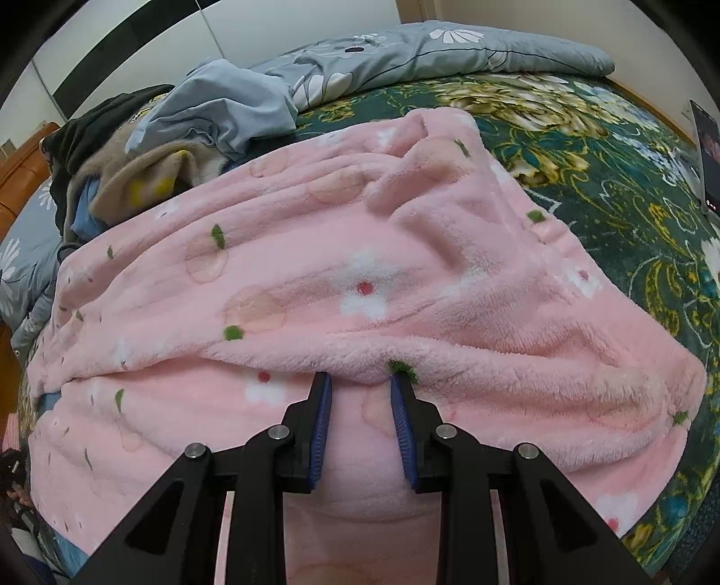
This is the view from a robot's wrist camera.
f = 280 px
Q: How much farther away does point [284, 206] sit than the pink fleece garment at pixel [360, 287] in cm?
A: roughly 4.3 cm
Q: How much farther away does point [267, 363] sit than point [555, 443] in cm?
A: roughly 4.4 cm
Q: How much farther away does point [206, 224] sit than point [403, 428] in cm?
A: roughly 9.7 cm
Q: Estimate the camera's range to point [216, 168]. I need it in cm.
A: roughly 28.7 cm
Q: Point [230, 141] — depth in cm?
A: roughly 27.3 cm
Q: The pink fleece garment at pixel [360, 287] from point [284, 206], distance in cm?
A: roughly 9.0 cm
